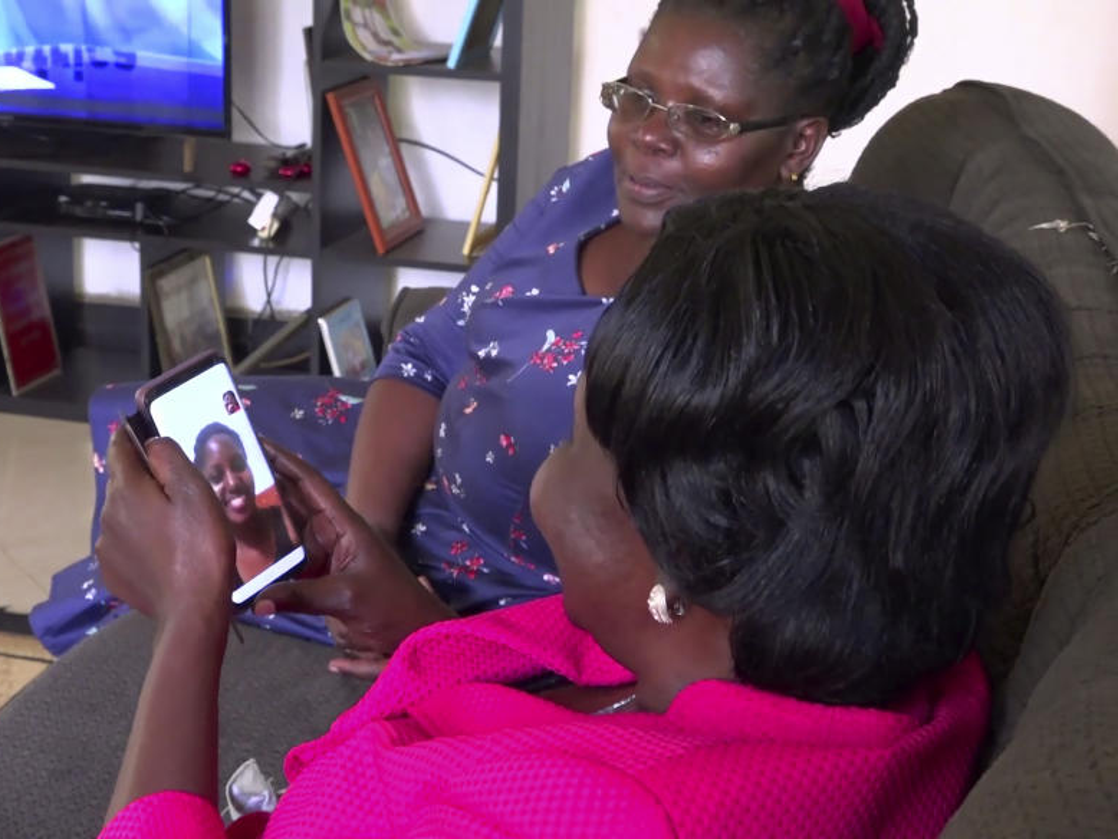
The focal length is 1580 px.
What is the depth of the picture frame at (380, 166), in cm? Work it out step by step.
Edge pixels: (348, 83), (401, 244)
Real size ≈ 34.2 cm
Size in the image = sqrt((401 - 348)^2 + (244 - 83)^2) = 169 px
Distance = focal length * real size / size in the image = 1580 * 34.2 / 169 = 319.7 cm
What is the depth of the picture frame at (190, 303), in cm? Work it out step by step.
Edge pixels: (176, 255), (194, 357)
Real size ≈ 22.5 cm
Size in the image = sqrt((194 - 176)^2 + (357 - 255)^2) = 104 px
Distance = focal length * real size / size in the image = 1580 * 22.5 / 104 = 341.8 cm
